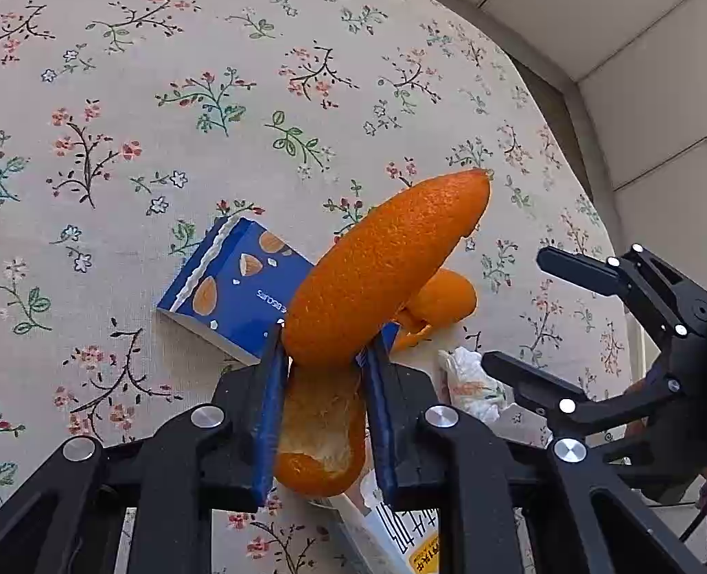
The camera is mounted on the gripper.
Of point (316, 472) and point (495, 291), nearest the camera position is point (316, 472).
In terms of distance to the camera, between point (421, 359) and point (496, 444) the larger belongs to point (421, 359).
Measured from the camera, the closer of point (202, 489) and point (106, 85) is point (202, 489).
Measured from the camera, point (395, 481) is 70 millimeters away.
